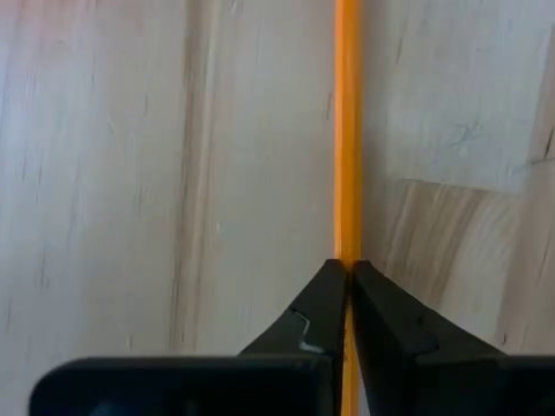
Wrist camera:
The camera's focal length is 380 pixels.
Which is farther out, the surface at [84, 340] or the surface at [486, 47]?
The surface at [84, 340], by depth.

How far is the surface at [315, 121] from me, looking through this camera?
I'd say 4.5 inches.

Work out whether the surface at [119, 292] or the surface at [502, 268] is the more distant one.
The surface at [119, 292], I'd say.

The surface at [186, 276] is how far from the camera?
Depth: 4.9 inches.

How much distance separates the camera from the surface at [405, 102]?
About 4.2 inches.

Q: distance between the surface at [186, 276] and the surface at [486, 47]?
4.5 inches

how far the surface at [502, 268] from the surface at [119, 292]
My estimate is 4.8 inches.

